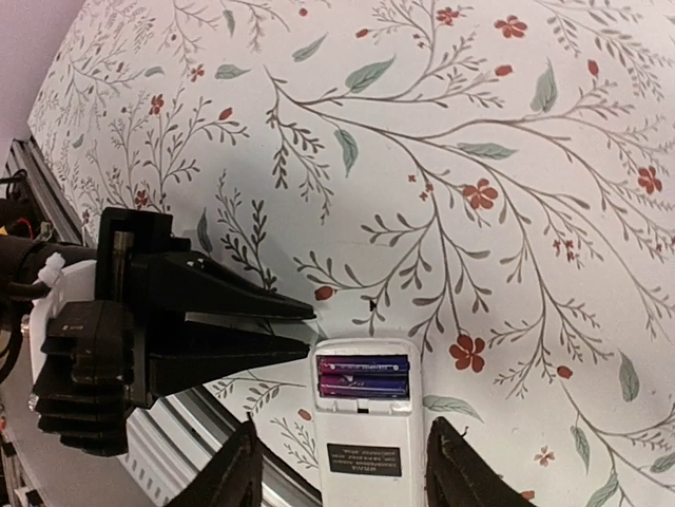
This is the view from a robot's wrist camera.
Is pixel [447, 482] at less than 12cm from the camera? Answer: yes
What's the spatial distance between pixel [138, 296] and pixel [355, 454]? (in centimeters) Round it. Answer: approx 12cm
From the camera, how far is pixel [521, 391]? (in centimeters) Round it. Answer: It's 15cm away.
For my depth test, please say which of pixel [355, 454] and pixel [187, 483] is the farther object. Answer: That would be pixel [187, 483].
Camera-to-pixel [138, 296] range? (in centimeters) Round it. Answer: The depth is 14cm.
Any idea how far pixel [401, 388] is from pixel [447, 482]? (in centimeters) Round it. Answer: Roughly 8cm.
